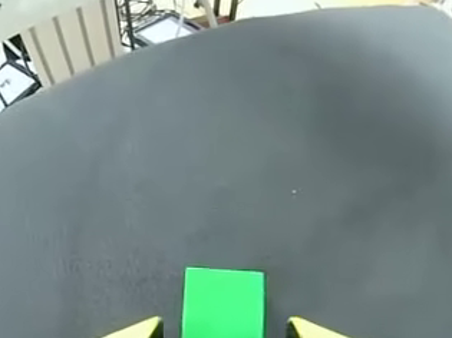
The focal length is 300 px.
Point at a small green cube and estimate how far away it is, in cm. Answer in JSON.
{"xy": [224, 298], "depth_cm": 10.7}
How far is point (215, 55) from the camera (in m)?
0.20
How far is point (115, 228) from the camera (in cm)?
14.2
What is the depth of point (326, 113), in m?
0.19
